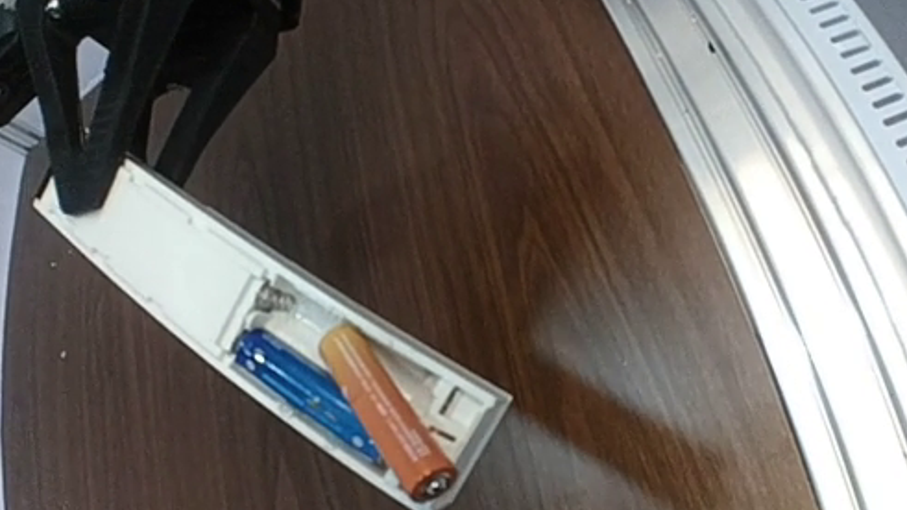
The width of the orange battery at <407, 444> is 10 mm.
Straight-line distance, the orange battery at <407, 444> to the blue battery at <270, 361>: 41 mm.
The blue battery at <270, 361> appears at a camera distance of 130 mm.
